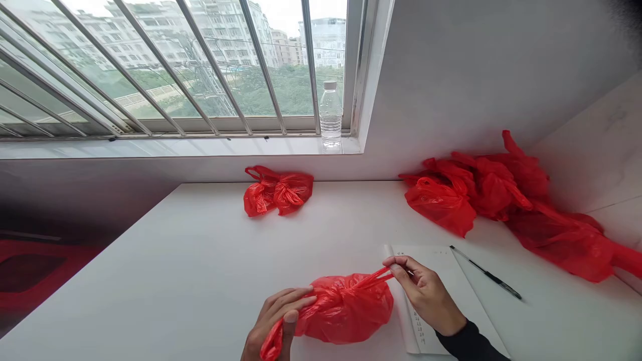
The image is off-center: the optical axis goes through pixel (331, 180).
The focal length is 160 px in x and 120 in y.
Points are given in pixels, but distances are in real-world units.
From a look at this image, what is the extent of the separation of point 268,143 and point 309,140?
168 mm

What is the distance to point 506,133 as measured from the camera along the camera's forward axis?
40.9cm

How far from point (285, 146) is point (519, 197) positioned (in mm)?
734

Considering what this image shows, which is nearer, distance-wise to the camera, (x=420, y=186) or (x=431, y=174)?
(x=420, y=186)

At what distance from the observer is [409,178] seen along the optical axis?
581 mm

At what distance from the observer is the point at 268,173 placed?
0.552 meters

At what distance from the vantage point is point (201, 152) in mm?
687

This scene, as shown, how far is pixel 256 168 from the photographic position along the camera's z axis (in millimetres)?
552

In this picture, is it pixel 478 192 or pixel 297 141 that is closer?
pixel 478 192

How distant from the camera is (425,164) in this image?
21.73 inches

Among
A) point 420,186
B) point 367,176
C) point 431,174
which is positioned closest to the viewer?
point 420,186

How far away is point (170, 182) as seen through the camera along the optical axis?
658 millimetres

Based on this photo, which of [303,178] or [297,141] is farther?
[297,141]

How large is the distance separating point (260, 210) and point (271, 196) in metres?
0.077

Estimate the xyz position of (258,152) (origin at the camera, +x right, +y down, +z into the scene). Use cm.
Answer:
(-30.7, -15.5, 66.5)

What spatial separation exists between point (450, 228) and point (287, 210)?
461mm

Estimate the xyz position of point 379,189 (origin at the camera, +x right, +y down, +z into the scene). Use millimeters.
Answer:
(185, 44, 599)

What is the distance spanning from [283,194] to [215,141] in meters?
0.430

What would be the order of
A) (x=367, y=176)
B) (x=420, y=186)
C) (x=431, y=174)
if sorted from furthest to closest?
(x=367, y=176) → (x=431, y=174) → (x=420, y=186)

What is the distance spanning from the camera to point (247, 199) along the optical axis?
48.6 centimetres

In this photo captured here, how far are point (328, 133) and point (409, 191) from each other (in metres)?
0.366

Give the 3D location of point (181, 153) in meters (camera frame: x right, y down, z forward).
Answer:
(-0.659, -0.157, 0.695)

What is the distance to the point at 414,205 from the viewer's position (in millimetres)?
505
